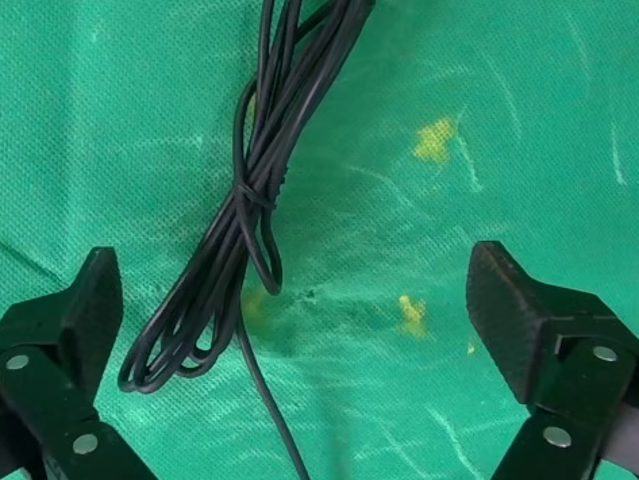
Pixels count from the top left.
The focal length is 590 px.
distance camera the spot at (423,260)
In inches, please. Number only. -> 7.9
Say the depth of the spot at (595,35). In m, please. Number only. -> 0.203
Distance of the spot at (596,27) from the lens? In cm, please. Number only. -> 20.3
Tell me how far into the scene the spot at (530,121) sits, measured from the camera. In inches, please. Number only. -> 7.9
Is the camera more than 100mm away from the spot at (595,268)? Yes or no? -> yes
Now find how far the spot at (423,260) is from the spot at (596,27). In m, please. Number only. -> 0.095
